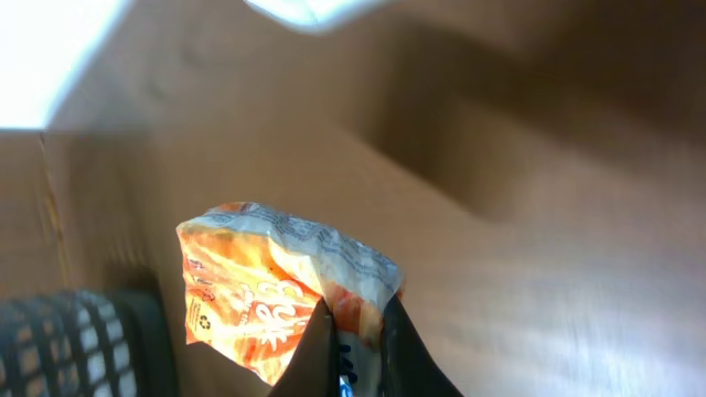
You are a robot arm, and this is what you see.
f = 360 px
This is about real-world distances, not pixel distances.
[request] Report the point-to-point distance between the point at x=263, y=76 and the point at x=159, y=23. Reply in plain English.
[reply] Looks like 6.0 inches.
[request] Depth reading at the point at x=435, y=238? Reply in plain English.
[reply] About 6.9 inches from the camera.
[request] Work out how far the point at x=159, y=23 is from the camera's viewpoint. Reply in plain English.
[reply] Maybe 12.4 inches.
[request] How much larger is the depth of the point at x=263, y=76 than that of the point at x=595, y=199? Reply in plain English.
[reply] The point at x=263, y=76 is farther by 4.2 inches.
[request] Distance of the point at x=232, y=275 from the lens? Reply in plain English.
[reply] About 4.1 inches.
